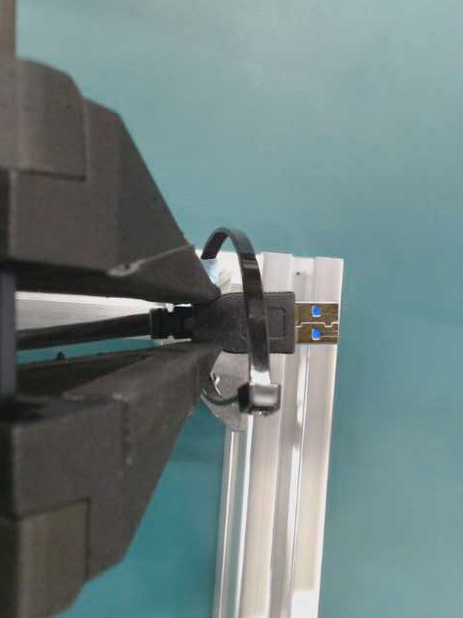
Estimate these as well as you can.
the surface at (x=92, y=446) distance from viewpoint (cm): 7.5
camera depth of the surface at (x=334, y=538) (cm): 23.5
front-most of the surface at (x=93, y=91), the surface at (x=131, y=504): surface at (x=131, y=504)
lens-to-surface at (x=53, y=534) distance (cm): 6.8
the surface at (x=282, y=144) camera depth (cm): 22.5
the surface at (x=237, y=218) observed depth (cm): 22.2
